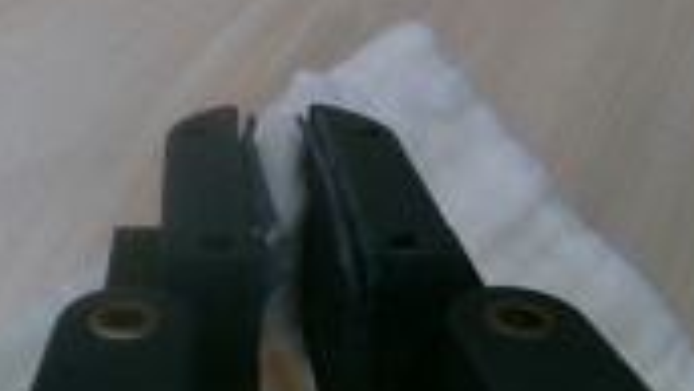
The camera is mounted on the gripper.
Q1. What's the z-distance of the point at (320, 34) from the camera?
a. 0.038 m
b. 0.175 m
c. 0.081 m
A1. b

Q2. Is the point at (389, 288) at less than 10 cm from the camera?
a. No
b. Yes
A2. b

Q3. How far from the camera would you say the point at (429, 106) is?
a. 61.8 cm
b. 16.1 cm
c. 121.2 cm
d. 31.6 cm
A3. b

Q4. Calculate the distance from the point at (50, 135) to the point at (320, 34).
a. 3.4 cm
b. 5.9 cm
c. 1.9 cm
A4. b

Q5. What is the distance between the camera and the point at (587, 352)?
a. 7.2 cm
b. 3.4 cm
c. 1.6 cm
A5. a

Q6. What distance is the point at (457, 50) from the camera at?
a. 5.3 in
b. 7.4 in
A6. b

